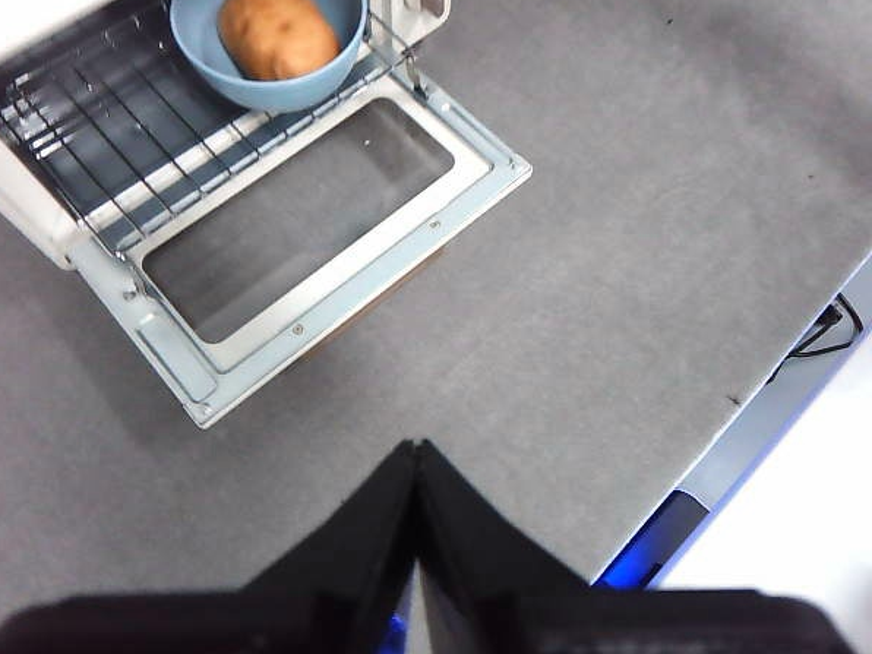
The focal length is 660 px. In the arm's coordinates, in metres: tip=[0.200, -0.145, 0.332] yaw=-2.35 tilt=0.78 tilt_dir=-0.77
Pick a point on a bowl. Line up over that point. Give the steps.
Bowl: pixel (192, 41)
Where the gripper would land: (424, 589)
Error right in the image: about -0.150 m
Error up in the image: about 0.335 m
Image right, in the arm's axes = (cos(yaw), sin(yaw)) = (cos(-2.35), sin(-2.35)) = (-0.703, -0.711)
Image up, in the arm's axes = (-sin(yaw), cos(yaw)) = (0.711, -0.703)
Move = error right * image right + error up * image up = -0.150 * (-0.703, -0.711) + 0.335 * (0.711, -0.703) = (0.344, -0.129) m
New position = tip + move = (0.200, -0.145) + (0.344, -0.129) = (0.544, -0.274) m
Distance to move = sqrt(0.344^2 + (-0.129)^2) = 0.367 m
Already lined up (within 0.02 m)? 0.367 >= 0.02, so no
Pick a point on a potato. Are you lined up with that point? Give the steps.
Potato: pixel (277, 29)
Where the gripper would land: (424, 589)
Error right in the image: about -0.089 m
Error up in the image: about 0.322 m
Image right, in the arm's axes = (cos(yaw), sin(yaw)) = (cos(-2.35), sin(-2.35)) = (-0.703, -0.711)
Image up, in the arm's axes = (-sin(yaw), cos(yaw)) = (0.711, -0.703)
Move = error right * image right + error up * image up = -0.089 * (-0.703, -0.711) + 0.322 * (0.711, -0.703) = (0.292, -0.163) m
New position = tip + move = (0.200, -0.145) + (0.292, -0.163) = (0.492, -0.308) m
Distance to move = sqrt(0.292^2 + (-0.163)^2) = 0.334 m
Lined up (within 0.02 m)? 0.334 >= 0.02, so no
